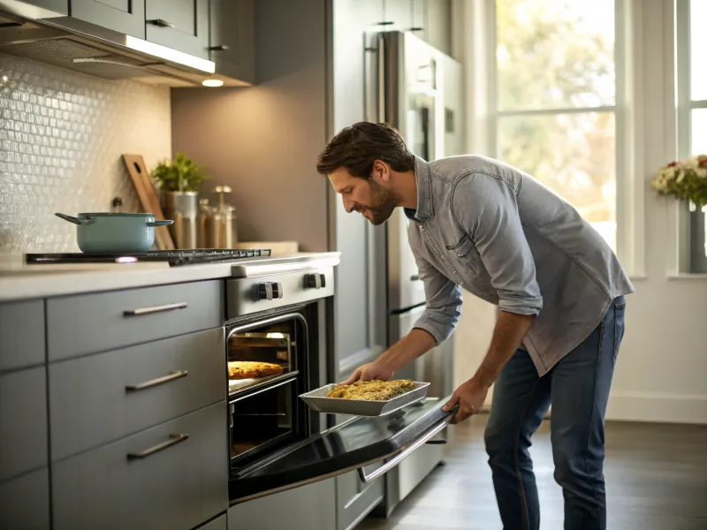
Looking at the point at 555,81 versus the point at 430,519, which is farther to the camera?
the point at 555,81

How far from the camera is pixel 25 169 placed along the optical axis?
8.14 ft

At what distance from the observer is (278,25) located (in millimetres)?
2957

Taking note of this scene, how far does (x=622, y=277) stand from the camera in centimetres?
230

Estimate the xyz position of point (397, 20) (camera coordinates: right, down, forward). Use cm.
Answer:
(18, -103, 360)

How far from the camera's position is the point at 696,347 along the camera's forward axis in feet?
15.9

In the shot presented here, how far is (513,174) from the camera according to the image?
7.18ft

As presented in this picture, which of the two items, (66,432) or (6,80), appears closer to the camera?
(66,432)

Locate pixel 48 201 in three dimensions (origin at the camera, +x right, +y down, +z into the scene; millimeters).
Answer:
(-922, -191, 2586)

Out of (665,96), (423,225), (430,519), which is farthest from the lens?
(665,96)

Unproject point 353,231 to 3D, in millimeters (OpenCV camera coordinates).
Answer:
(-2, -119, 3082)

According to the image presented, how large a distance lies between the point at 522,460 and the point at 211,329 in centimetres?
99

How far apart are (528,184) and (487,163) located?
0.51 feet

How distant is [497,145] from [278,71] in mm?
2488

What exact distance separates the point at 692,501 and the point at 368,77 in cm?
209

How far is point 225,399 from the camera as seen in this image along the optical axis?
2.14 m

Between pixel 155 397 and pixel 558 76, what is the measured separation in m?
3.93

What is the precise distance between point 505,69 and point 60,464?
4217mm

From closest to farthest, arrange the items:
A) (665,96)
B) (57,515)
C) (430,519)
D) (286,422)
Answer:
(57,515)
(286,422)
(430,519)
(665,96)

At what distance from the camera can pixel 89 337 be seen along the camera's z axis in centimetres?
161

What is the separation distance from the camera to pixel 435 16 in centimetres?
444

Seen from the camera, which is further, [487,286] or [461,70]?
[461,70]

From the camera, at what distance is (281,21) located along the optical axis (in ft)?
9.68
